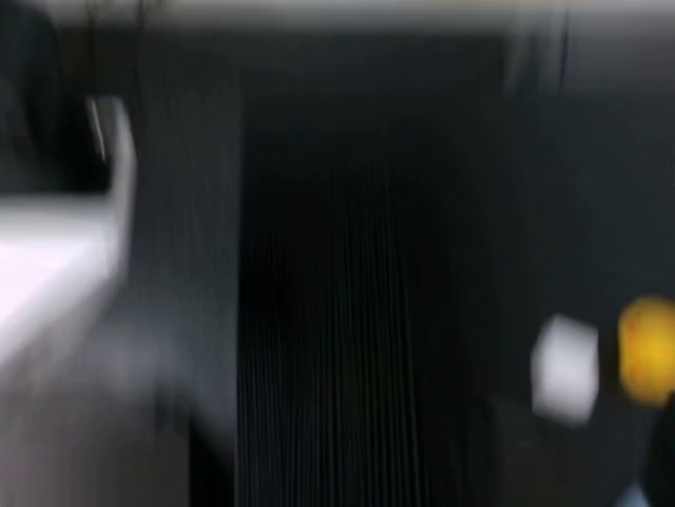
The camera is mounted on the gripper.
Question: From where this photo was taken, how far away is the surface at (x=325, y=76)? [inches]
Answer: 21.8 inches

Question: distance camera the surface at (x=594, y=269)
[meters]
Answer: 0.493 meters

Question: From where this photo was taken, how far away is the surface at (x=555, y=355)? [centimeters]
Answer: 47.0 centimeters

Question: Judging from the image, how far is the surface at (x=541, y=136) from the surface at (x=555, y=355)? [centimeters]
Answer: 18.5 centimeters

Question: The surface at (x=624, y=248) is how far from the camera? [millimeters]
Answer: 499 millimeters

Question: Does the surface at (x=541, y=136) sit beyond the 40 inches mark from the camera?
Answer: No

